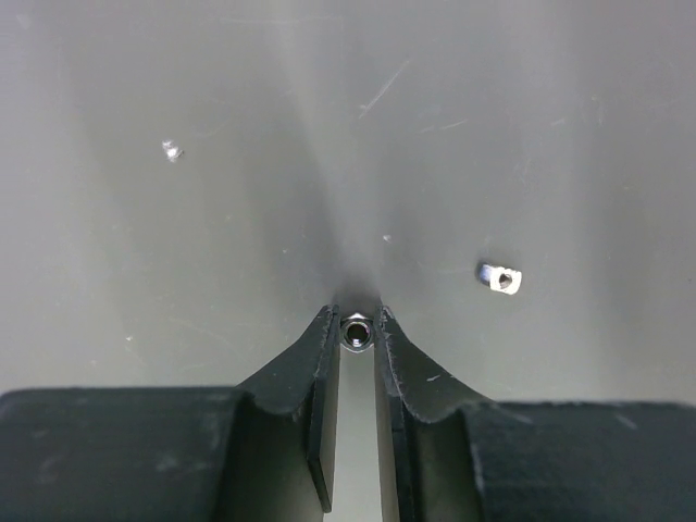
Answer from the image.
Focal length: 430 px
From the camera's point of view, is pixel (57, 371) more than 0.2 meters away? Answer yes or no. No
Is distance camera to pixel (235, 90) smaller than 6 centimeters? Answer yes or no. No
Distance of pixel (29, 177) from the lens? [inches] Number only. 5.6
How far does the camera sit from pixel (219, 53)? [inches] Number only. 5.2
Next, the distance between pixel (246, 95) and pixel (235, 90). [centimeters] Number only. 0.4
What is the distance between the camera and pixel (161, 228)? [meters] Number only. 0.145
